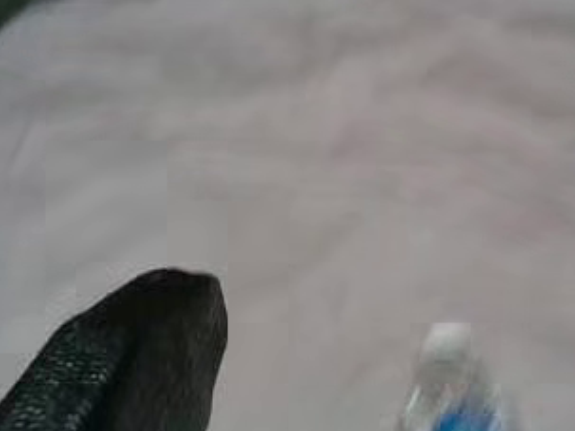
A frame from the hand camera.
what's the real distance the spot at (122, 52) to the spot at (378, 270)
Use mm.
485mm.
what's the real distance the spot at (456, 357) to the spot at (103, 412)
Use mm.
436mm.
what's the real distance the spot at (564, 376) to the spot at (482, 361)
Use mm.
52mm.
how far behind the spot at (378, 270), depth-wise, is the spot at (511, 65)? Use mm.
226mm.
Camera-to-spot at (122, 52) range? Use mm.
911mm.
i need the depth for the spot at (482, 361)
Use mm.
476mm.
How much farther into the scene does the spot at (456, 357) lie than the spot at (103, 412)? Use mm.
411mm.
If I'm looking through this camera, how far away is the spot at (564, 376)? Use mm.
455mm.
